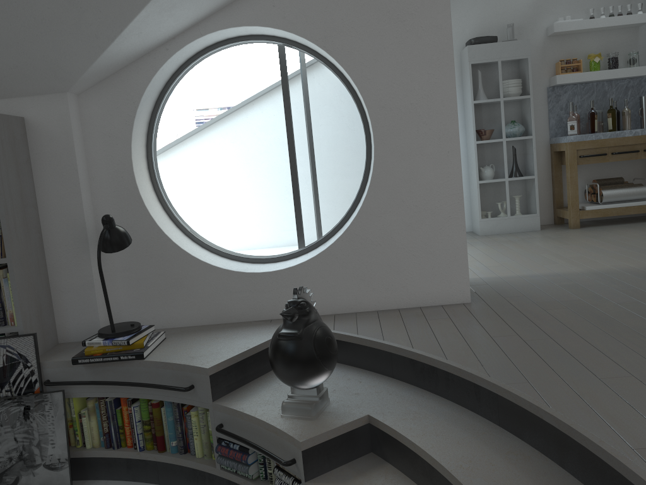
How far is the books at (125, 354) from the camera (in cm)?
311.4
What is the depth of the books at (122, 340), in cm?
310.7
